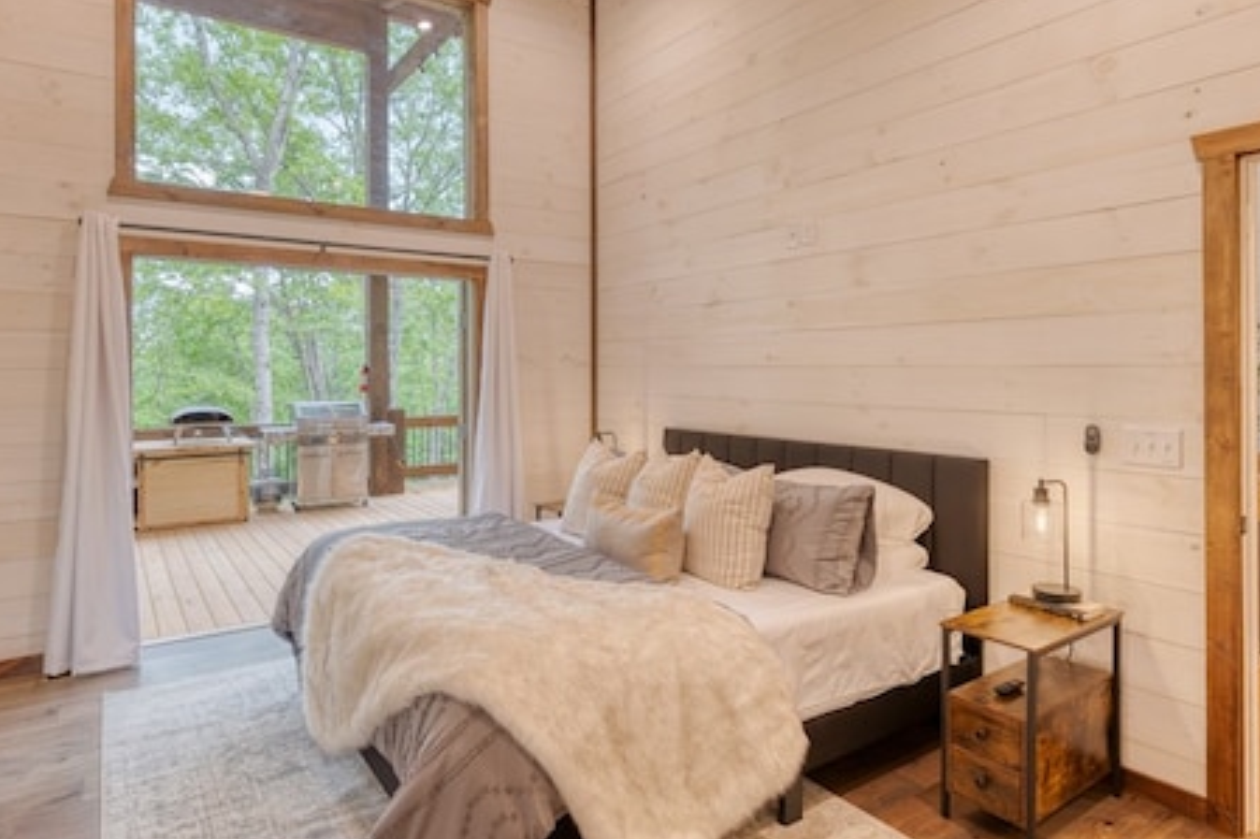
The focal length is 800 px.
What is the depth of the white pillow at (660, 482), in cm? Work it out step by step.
Opposite edges: (627, 505), (701, 454)
Actual size ≈ 38.4 cm
Size in pixels = √((701 − 627)² + (505 − 454)²) = 90 px
Depth = focal length × actual size / size in pixels = 800 × 38.4 / 90 = 341.3 cm
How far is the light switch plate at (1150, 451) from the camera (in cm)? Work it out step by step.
Opposite edges: (1118, 446), (1183, 450)
Actual size ≈ 21.5 cm
Size in pixels = √((1183 − 1118)² + (450 − 446)²) = 65 px
Depth = focal length × actual size / size in pixels = 800 × 21.5 / 65 = 264.6 cm
